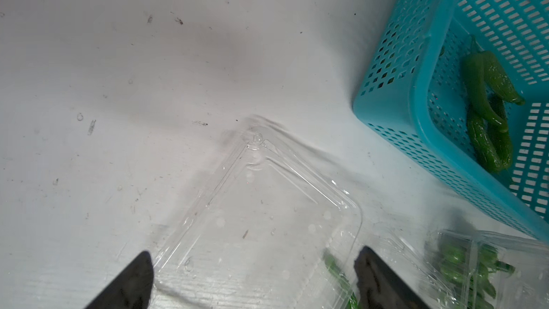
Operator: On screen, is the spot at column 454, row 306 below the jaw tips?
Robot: yes
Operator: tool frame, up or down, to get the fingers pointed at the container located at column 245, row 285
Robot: down
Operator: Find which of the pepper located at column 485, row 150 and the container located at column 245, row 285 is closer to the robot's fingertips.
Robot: container
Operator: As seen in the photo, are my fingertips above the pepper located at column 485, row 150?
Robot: no
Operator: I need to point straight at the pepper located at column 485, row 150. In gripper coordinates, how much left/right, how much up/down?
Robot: right: 12.0 inches, then down: 2.9 inches
